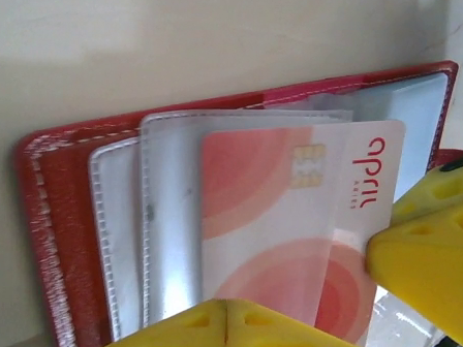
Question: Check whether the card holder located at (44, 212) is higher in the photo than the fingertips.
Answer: Yes.

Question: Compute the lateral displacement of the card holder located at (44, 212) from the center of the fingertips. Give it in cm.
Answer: Roughly 3.4 centimeters to the left.

